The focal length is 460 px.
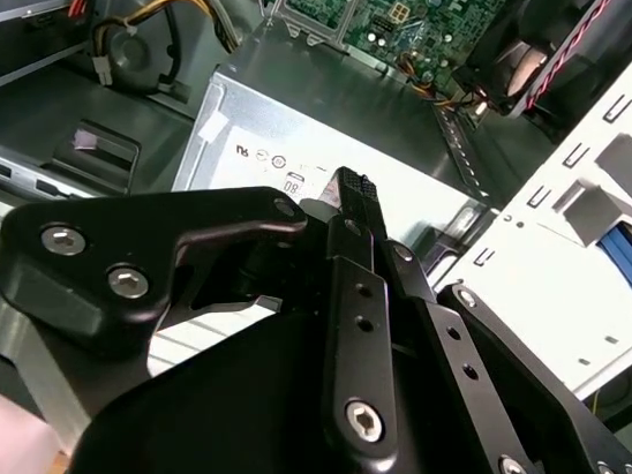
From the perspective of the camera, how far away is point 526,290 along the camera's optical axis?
44.4cm

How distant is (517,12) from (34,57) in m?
0.27

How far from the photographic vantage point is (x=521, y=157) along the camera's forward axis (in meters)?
0.23

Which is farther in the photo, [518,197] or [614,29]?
[518,197]

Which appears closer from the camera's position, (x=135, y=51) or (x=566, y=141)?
(x=566, y=141)

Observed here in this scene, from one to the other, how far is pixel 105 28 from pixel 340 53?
16.2 cm

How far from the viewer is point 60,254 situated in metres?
0.07

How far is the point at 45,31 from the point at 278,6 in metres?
0.14

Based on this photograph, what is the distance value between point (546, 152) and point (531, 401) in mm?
131

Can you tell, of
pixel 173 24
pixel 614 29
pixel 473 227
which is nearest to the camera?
pixel 614 29

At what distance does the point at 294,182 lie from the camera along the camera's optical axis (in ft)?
0.71

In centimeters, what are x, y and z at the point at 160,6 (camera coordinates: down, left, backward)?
(-13.3, 8.9, -25.9)

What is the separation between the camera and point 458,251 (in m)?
0.22

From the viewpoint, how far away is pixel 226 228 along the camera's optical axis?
0.318 ft

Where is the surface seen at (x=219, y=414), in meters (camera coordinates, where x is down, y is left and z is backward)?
(0.025, 0.014, -0.065)

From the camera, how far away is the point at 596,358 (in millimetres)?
490

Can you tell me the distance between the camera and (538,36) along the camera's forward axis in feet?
0.66

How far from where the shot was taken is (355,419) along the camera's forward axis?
0.06 metres

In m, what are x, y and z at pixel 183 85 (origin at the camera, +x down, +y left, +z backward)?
(-0.115, 0.100, -0.343)

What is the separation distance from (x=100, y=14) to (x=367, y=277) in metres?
0.32

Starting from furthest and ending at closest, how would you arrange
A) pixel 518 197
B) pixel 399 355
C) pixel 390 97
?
1. pixel 390 97
2. pixel 518 197
3. pixel 399 355

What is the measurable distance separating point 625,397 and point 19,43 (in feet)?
6.96
